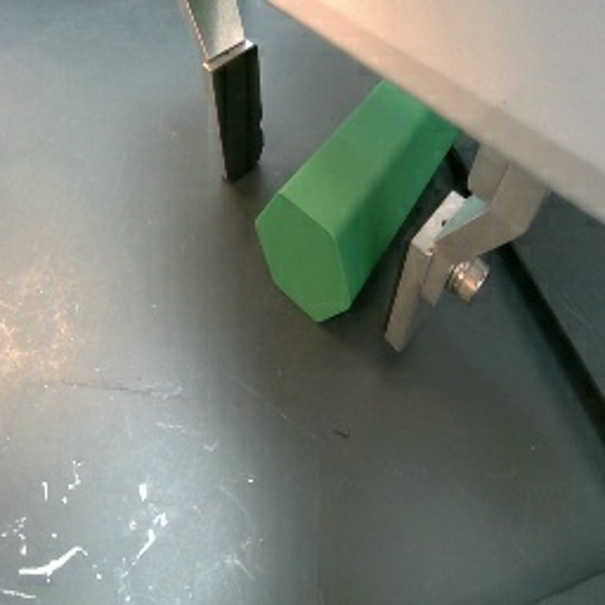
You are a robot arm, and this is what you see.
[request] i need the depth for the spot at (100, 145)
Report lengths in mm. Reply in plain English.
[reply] From the viewpoint of this photo, the spot at (100, 145) is 170 millimeters away.
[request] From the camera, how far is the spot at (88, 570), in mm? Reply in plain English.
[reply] The spot at (88, 570) sits 99 millimeters from the camera.
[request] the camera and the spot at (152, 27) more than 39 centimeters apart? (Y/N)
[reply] N
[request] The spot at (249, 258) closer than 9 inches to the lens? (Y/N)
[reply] Y
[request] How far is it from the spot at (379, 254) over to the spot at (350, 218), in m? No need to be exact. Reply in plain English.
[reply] The actual distance between the spot at (379, 254) and the spot at (350, 218) is close to 0.02 meters.
